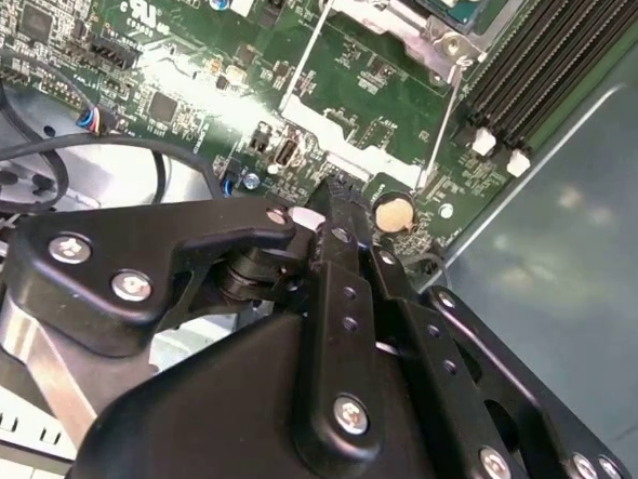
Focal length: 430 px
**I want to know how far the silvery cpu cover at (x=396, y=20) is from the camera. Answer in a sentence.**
The image puts the silvery cpu cover at (x=396, y=20) at a depth of 16.8 centimeters.

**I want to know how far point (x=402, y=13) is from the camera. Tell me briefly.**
The image puts point (x=402, y=13) at a depth of 16.7 centimeters.

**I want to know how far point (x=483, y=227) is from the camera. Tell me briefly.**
The image puts point (x=483, y=227) at a depth of 22.1 centimeters.

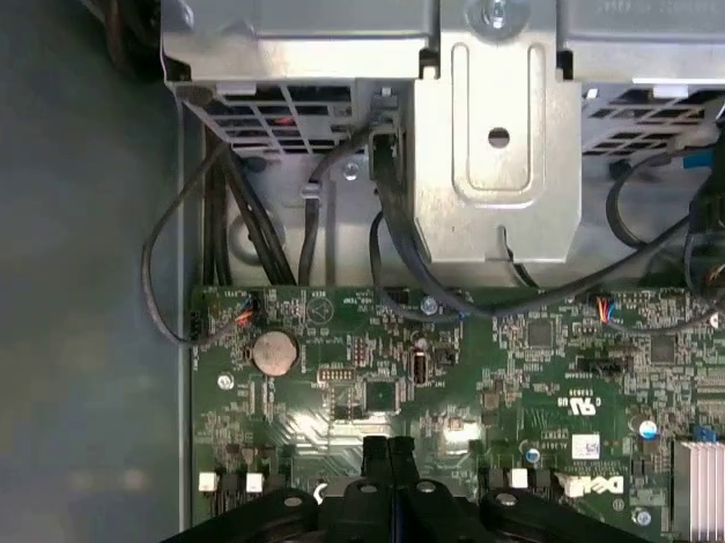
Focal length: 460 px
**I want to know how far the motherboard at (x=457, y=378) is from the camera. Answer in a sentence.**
The image puts the motherboard at (x=457, y=378) at a depth of 21.2 centimeters.

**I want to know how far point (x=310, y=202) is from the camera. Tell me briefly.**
The image puts point (x=310, y=202) at a depth of 22.7 centimeters.

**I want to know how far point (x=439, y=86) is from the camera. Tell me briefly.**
The image puts point (x=439, y=86) at a depth of 13.1 centimeters.

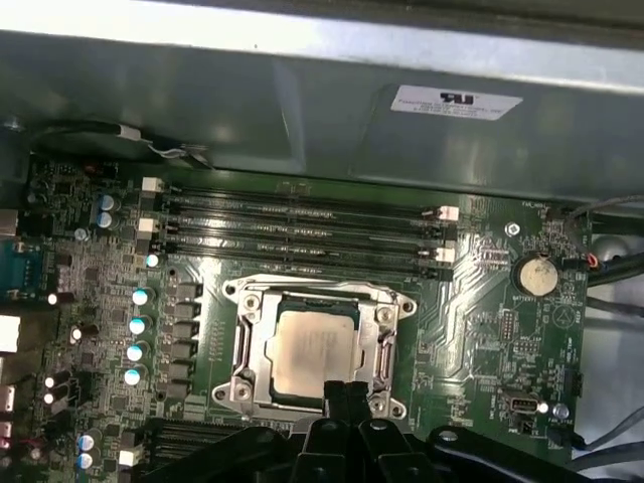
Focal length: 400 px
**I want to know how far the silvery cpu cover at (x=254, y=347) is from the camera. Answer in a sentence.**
The image puts the silvery cpu cover at (x=254, y=347) at a depth of 20.5 centimeters.

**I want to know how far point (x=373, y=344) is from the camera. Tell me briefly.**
The image puts point (x=373, y=344) at a depth of 20.4 centimeters.

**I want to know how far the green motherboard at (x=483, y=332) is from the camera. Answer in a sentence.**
The image puts the green motherboard at (x=483, y=332) at a depth of 21.2 centimeters.

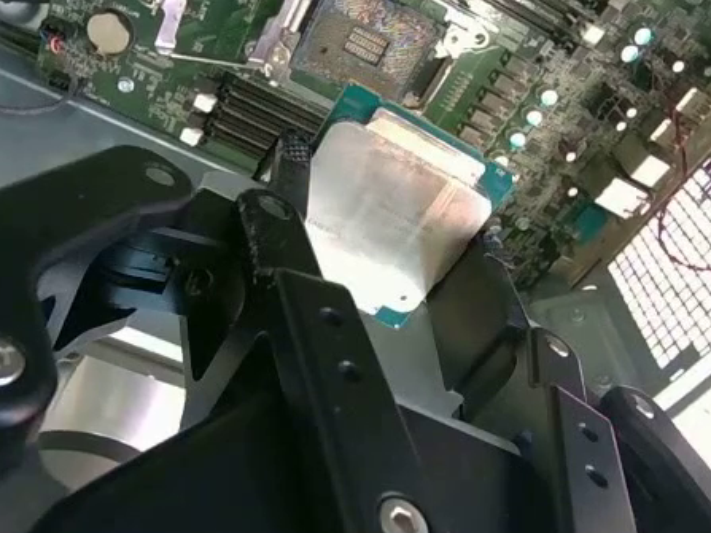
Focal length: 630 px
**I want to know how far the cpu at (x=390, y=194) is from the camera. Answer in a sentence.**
The image puts the cpu at (x=390, y=194) at a depth of 14.4 centimeters.

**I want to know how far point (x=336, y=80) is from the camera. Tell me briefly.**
The image puts point (x=336, y=80) at a depth of 31.0 centimeters.

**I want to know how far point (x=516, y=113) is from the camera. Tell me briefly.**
The image puts point (x=516, y=113) at a depth of 32.4 centimeters.

